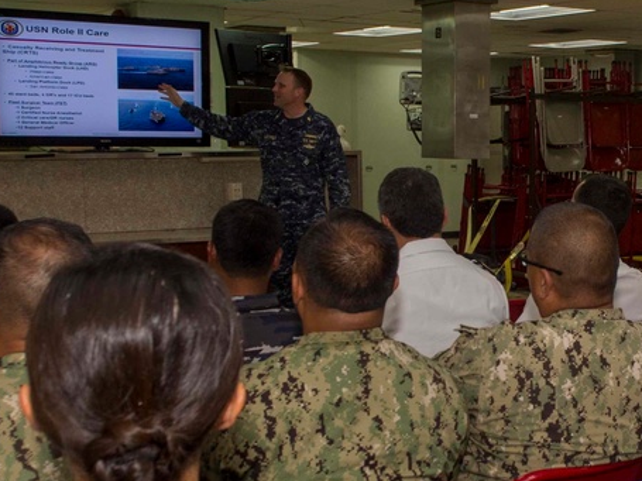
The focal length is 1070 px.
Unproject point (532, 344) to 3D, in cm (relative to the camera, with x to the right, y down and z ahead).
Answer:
(45, 22, 222)

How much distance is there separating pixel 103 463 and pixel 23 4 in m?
9.18

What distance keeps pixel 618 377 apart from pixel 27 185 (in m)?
4.97

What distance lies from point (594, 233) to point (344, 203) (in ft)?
11.3

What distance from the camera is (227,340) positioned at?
3.40ft

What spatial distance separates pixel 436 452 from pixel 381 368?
20 cm

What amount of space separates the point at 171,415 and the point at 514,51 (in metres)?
13.2

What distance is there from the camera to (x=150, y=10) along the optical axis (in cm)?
903

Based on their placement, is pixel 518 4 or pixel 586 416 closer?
pixel 586 416

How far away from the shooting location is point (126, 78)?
6.65 metres

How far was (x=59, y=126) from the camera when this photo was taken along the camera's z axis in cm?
644

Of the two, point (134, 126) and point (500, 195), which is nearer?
point (134, 126)

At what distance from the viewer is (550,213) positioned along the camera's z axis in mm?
2547

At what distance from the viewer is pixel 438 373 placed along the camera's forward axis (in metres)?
2.06

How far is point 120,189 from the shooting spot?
688 centimetres

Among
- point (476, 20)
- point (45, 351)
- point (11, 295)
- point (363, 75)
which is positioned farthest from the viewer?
point (363, 75)

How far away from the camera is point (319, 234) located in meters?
2.19

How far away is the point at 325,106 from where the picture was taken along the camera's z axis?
14.5m

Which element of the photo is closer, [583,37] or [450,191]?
[583,37]

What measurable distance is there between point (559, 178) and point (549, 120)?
52 cm

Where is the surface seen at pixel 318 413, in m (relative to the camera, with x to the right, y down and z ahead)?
(-0.01, 0.32, 1.94)

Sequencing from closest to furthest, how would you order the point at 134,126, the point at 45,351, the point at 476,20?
1. the point at 45,351
2. the point at 134,126
3. the point at 476,20

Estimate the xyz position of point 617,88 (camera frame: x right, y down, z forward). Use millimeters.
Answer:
(2531, -1305, 9046)
